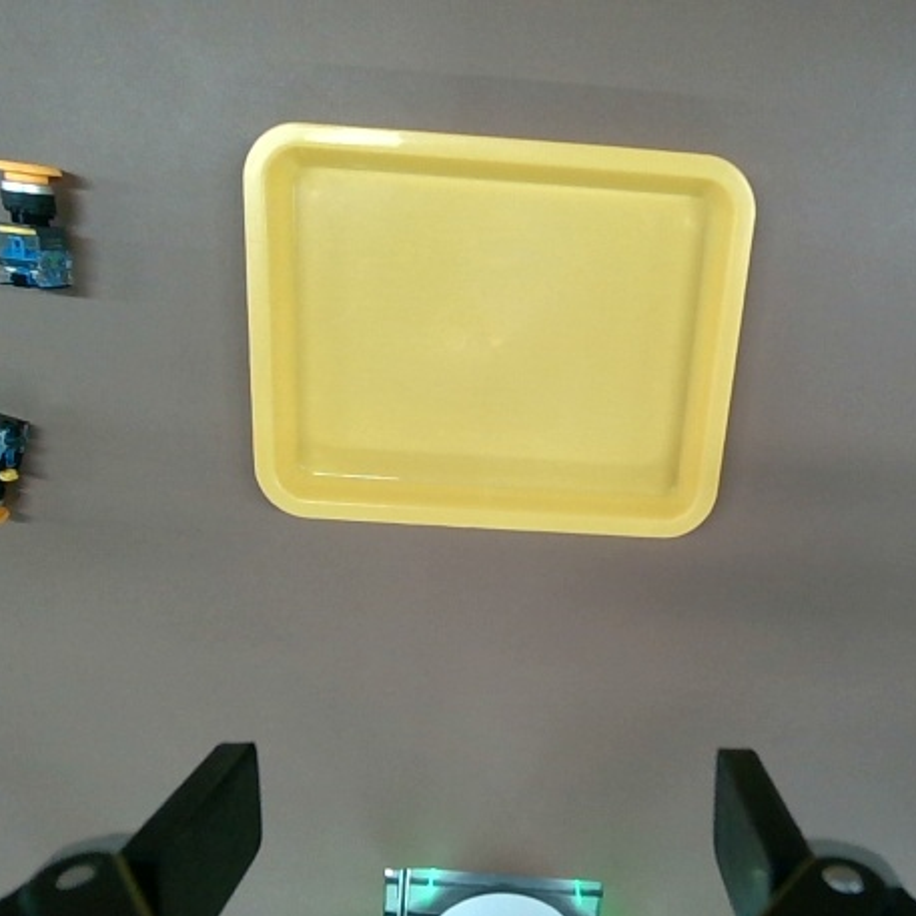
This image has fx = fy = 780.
### Measure the width of the yellow tray near (502, 329) from the image. In cm, please. Leave out the unit.
33.3

### From the camera, how far is the yellow tray near (502, 329) in cm? Leave out the unit.
55.4

